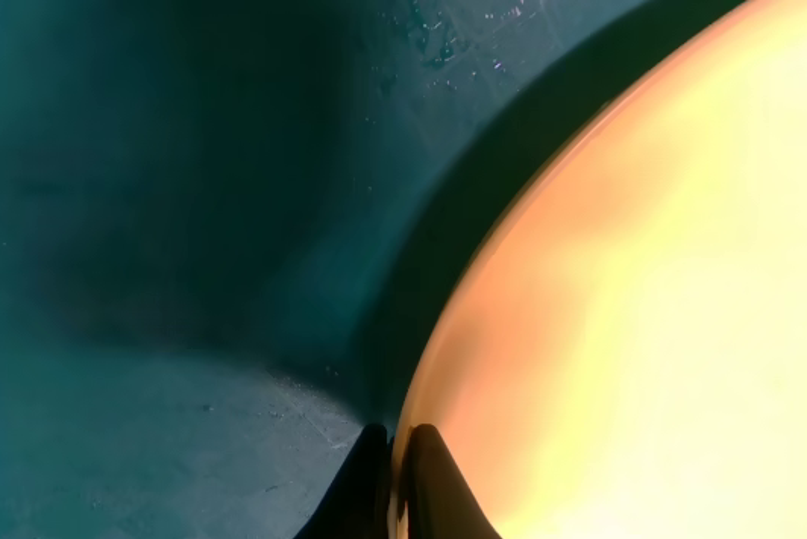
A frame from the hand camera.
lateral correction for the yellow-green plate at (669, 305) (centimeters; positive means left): -6
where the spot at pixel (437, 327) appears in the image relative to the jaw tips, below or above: above
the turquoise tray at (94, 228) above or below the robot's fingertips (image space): above
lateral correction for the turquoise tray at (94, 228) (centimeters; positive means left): 5
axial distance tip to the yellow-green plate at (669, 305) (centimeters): 2
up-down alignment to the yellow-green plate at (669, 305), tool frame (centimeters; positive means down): -2
